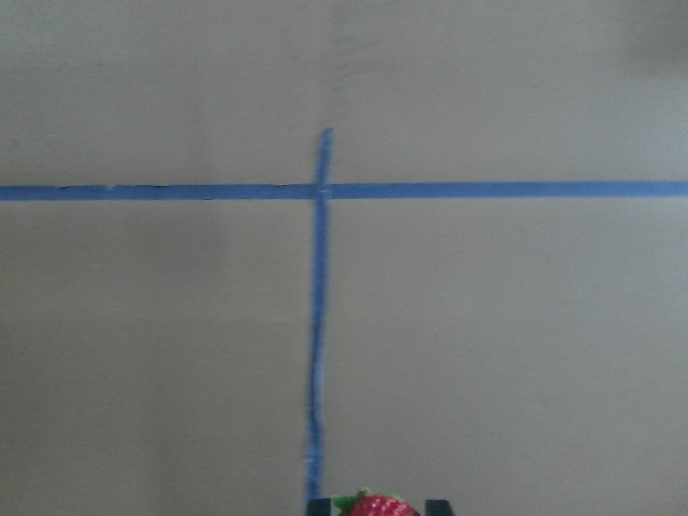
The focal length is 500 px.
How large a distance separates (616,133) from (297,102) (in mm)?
211

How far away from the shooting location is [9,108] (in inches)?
12.83

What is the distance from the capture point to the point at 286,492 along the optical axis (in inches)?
12.98

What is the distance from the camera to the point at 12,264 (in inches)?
12.82

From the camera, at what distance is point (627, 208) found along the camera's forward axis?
0.331 meters

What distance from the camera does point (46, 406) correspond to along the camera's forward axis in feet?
1.071

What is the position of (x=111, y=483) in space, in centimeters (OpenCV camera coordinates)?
(-15.3, 14.6, 32.8)

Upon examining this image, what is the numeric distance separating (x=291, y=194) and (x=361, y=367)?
0.123m

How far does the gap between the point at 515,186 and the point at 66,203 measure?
294 millimetres

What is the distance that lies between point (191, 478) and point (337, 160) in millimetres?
230

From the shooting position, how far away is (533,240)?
1.083 feet

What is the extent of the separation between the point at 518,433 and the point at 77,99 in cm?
36.4

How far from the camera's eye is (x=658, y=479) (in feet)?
1.094

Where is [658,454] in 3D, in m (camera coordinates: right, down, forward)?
(0.210, 0.130, 0.333)

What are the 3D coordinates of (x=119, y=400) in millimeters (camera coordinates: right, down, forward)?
(-147, 91, 327)

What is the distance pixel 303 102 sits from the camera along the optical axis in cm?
32.7

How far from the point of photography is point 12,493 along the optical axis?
0.327 meters

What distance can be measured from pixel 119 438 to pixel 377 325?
185mm
